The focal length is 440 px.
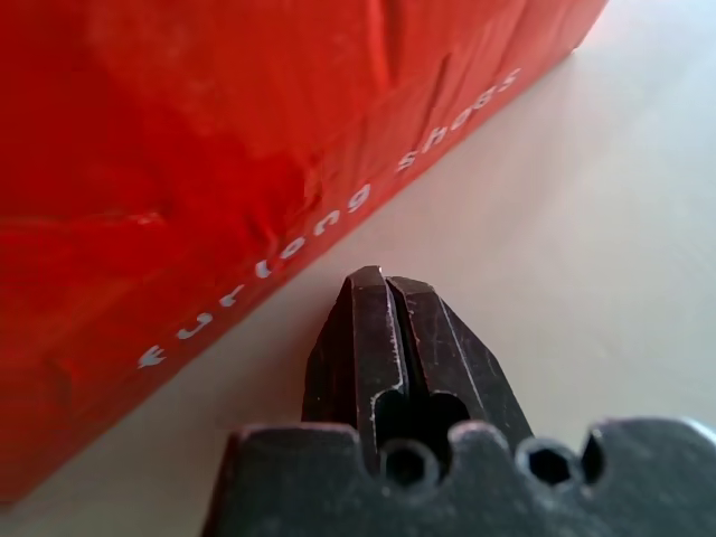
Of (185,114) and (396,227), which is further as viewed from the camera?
(396,227)

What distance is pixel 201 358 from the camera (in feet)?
0.34

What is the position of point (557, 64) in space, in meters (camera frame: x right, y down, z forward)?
(0.070, -0.070, 0.150)

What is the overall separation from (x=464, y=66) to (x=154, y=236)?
0.07 metres

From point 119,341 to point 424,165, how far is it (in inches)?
3.34

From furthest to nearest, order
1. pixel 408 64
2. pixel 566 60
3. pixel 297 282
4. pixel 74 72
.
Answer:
pixel 566 60
pixel 297 282
pixel 408 64
pixel 74 72

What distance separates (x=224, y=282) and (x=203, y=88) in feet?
0.11

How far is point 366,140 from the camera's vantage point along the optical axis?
0.08m

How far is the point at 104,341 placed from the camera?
72 millimetres

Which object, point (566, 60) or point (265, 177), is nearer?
point (265, 177)

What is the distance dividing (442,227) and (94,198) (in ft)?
0.28

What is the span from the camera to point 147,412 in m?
0.10

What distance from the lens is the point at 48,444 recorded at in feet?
0.27

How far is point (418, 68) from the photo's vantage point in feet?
0.26

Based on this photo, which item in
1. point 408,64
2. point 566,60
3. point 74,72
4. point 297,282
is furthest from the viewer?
point 566,60

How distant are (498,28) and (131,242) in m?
0.08

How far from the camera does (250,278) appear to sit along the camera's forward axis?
0.09 metres

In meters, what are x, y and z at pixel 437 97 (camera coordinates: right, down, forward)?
(0.018, -0.036, 0.093)

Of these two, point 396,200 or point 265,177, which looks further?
point 396,200

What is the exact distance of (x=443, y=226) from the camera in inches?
4.81

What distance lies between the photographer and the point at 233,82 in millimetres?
64

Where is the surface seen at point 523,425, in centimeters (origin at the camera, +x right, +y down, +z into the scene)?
(2.3, 2.2, 6.0)
